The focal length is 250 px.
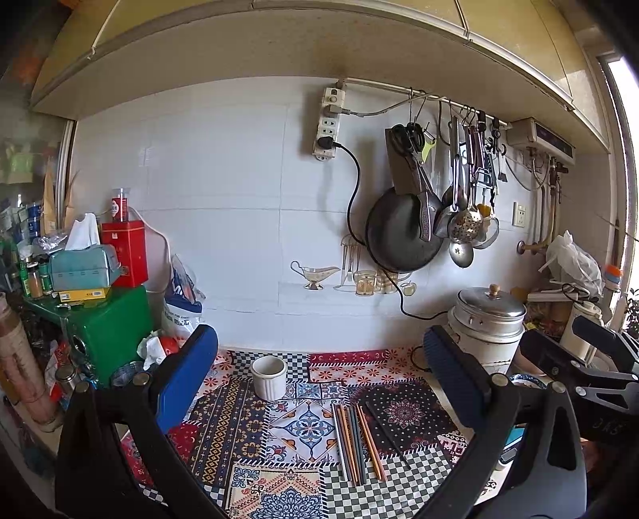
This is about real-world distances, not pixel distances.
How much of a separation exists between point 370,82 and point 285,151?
11.38 inches

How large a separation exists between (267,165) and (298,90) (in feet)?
0.765

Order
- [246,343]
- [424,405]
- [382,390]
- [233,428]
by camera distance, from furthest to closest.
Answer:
1. [246,343]
2. [382,390]
3. [424,405]
4. [233,428]

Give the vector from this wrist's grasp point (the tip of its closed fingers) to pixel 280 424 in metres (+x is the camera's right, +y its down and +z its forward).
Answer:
(-0.093, 0.353, 0.338)

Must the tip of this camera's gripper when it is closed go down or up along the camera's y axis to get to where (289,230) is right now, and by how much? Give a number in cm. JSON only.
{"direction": "up", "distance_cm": 10.5}

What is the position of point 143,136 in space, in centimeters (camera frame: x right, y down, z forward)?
(-54.1, -37.0, 53.8)

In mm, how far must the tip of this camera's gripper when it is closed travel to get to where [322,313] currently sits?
580

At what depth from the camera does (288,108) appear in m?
0.565

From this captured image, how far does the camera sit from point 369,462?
367mm

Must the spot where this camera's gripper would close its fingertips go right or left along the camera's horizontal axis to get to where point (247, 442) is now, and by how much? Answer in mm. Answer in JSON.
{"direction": "left", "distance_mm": 158}

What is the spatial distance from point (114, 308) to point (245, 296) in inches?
14.86

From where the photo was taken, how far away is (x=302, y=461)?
1.211 feet

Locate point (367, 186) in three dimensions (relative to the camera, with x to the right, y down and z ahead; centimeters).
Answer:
(12.6, -18.8, 62.5)

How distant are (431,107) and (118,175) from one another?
39.21 inches

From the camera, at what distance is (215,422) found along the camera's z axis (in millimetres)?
438

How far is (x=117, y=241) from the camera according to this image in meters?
0.519

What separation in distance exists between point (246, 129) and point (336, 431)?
2.565 feet

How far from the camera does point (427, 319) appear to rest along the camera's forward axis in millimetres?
723

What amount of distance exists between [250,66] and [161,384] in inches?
26.69

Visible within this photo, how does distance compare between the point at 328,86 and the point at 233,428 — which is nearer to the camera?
the point at 233,428

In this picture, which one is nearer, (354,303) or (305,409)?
(305,409)

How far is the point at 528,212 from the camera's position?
67.0cm

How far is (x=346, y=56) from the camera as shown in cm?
42.0

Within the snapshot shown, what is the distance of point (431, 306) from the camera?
71.9 cm

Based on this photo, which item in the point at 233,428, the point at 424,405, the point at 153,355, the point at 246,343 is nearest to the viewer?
the point at 233,428

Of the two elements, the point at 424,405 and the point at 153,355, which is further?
the point at 424,405

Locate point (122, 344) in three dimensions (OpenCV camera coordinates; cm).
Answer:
(-51.4, 22.7, 45.4)
